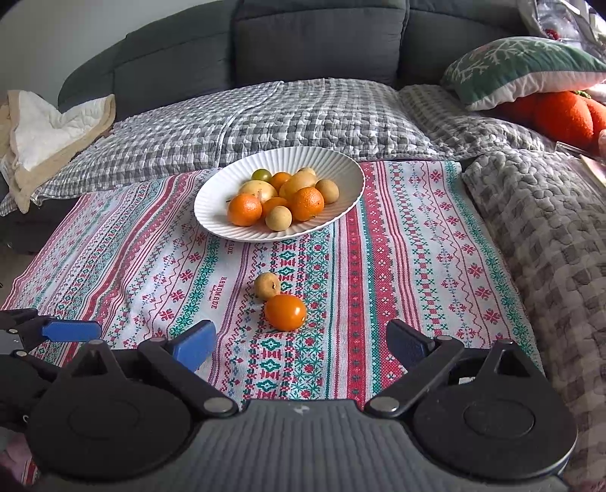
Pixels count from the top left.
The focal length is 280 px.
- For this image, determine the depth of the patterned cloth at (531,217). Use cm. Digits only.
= 23.0
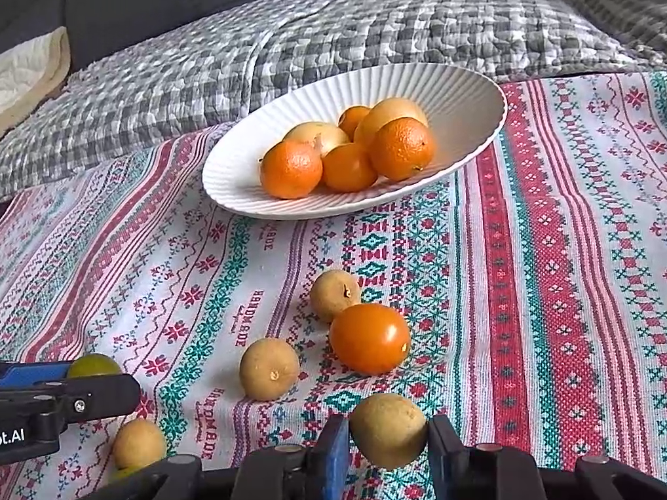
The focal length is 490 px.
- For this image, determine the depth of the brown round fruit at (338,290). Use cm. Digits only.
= 23.0
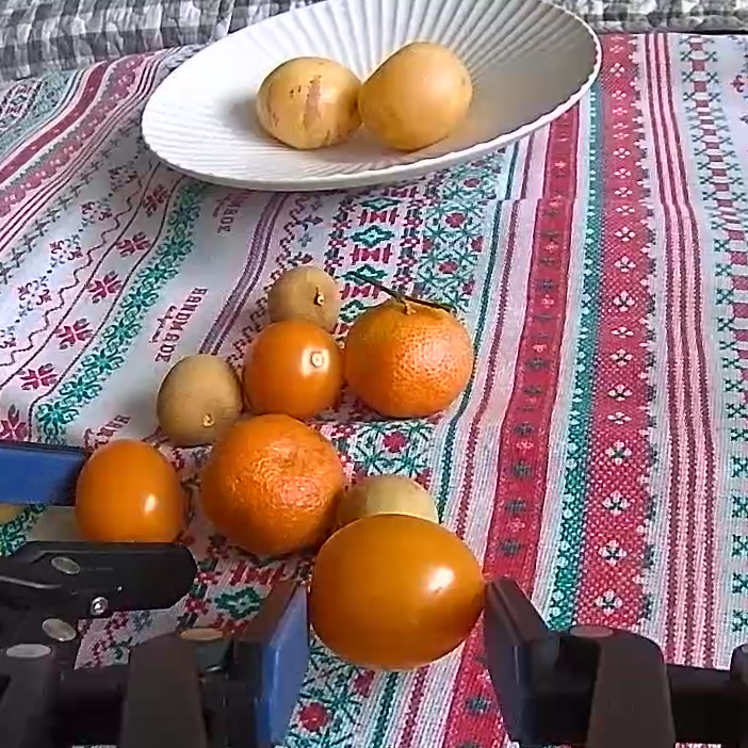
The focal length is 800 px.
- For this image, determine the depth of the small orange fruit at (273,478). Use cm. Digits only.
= 20.0
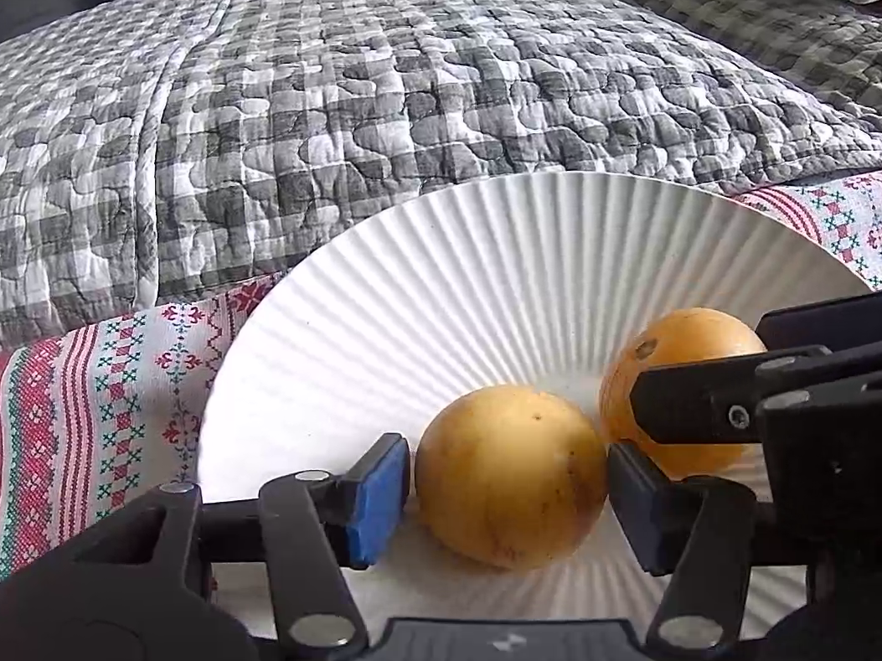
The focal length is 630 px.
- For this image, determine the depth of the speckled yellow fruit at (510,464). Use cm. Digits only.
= 14.0
